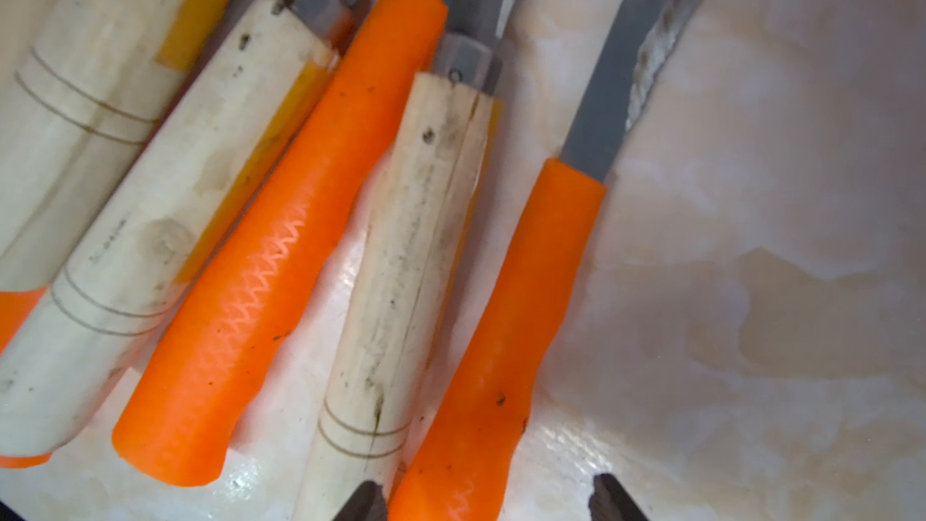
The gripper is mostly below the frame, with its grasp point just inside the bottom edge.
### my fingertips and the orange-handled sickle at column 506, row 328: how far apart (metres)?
0.04 m.

